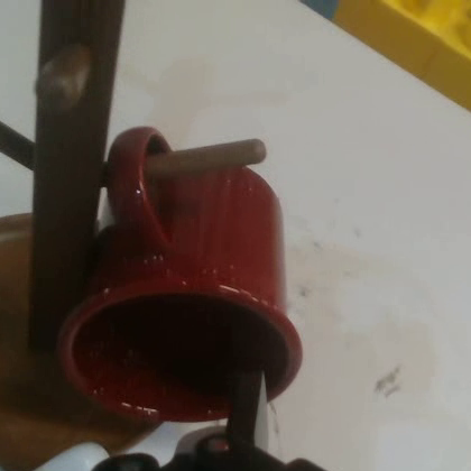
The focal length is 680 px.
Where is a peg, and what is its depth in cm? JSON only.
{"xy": [210, 157], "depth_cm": 25.4}
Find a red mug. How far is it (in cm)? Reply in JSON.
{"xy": [193, 280], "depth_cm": 25.4}
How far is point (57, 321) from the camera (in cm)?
32.1
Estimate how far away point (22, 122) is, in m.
0.449
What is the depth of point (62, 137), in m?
0.233
